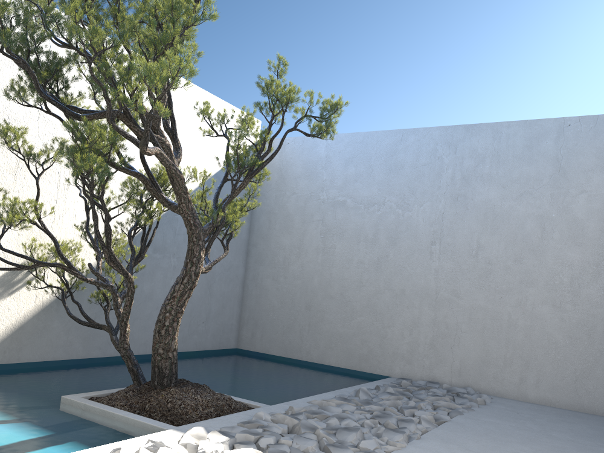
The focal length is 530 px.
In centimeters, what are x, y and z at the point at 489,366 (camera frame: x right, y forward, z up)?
(186, 521, -139)

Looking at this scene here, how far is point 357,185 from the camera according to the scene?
629cm

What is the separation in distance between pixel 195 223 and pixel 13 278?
71.4 inches

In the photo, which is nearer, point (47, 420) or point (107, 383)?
point (47, 420)

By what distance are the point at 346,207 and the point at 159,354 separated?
3.39 m

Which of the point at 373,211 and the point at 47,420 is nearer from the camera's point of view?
the point at 47,420

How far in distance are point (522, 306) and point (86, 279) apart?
3.94 metres

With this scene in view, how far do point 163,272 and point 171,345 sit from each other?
2366 millimetres

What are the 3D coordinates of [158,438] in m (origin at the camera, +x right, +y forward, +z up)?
(-0.75, 2.72, -1.11)

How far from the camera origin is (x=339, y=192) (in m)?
6.40

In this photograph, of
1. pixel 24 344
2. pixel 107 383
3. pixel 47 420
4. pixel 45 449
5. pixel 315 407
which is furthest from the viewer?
pixel 24 344

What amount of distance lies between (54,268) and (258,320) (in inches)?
109

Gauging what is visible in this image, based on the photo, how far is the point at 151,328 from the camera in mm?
5584

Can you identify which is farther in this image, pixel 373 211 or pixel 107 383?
pixel 373 211

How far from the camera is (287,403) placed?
3.85m

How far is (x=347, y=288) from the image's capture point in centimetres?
615

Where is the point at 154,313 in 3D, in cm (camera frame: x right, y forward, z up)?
(-157, 563, -92)

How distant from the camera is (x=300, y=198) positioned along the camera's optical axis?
6.67 metres

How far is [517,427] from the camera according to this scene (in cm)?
383

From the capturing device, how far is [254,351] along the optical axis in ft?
21.9

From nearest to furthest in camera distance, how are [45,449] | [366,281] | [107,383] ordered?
[45,449]
[107,383]
[366,281]

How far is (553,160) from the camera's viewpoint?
5.23m

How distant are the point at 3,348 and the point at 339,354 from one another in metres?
3.42
